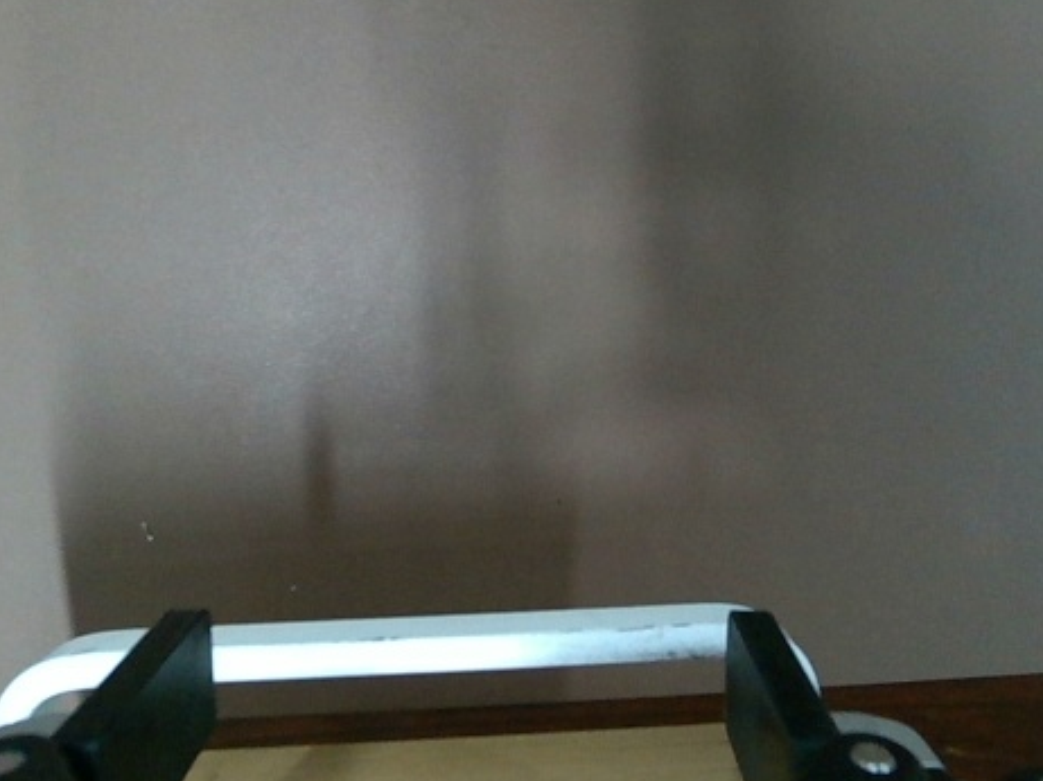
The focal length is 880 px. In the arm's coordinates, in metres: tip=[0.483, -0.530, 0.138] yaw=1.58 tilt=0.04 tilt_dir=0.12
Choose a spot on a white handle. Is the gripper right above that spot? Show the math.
White handle: at (407, 646)
Going straight down, the gripper lands at: (495, 425)
Offset right in the image ≈ -0.014 m
Offset up in the image ≈ -0.008 m
Image right, in the arm's axes = (cos(yaw), sin(yaw)) = (cos(1.58), sin(1.58)) = (-0.009, 1.000)
Image up, in the arm's axes = (-sin(yaw), cos(yaw)) = (-1.000, -0.009)
Move = offset right × image right + offset up × image up = -0.014 × (-0.009, 1.000) + (-0.008) × (-1.000, -0.009) = (0.008, -0.014) m
Target = tip + move = (0.483, -0.530) + (0.008, -0.014) = (0.491, -0.544) m
Distance to move = √(0.008² + (-0.014)²) = 0.016 m
Lined up (within 0.02 m)? 0.016 < 0.02, so yes
